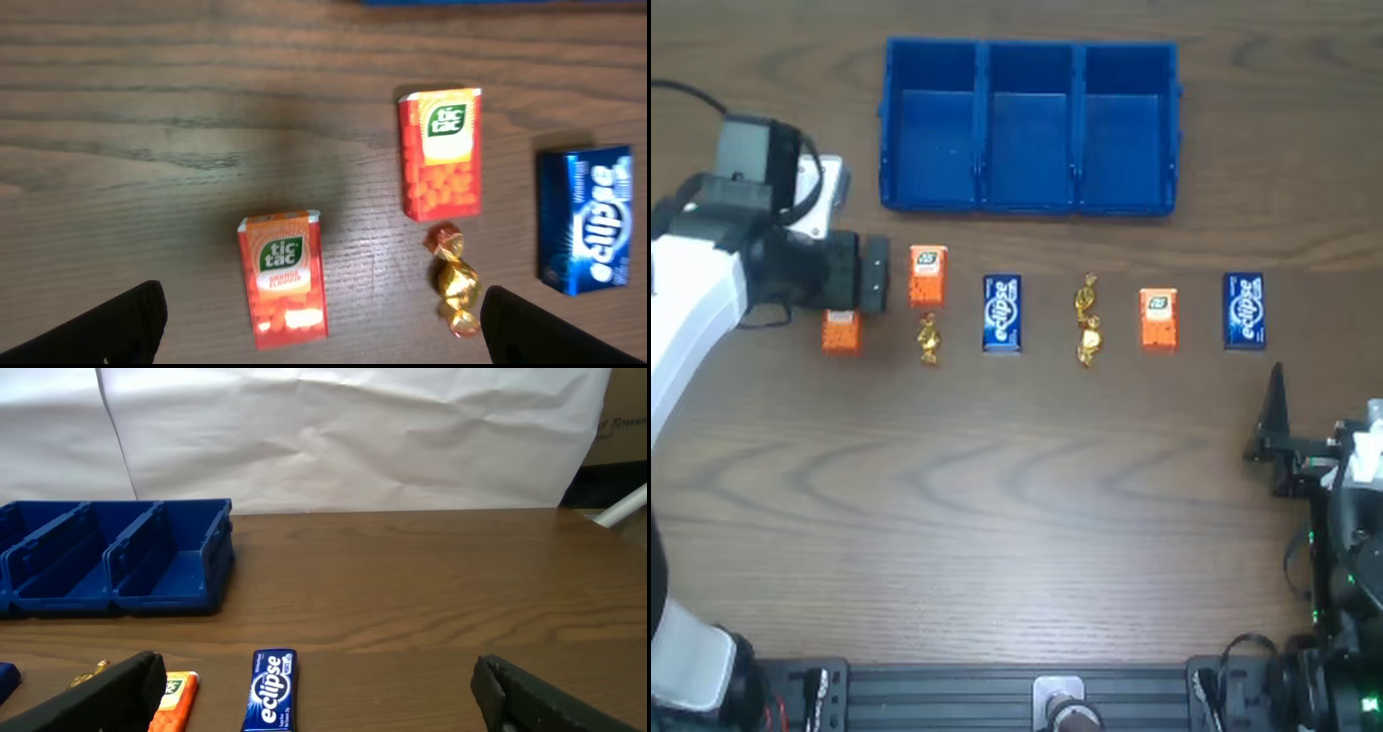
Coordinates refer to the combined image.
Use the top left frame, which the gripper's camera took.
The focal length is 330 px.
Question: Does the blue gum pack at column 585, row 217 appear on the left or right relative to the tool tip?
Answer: right

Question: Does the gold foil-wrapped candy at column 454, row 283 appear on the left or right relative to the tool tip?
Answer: right

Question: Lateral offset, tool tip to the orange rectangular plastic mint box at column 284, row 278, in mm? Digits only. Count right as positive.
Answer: -19

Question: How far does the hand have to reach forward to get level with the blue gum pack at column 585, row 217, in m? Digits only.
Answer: 0.082

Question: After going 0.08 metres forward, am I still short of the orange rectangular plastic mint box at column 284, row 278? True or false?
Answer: False.

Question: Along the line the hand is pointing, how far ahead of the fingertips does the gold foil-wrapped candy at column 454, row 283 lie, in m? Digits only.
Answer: 0.064

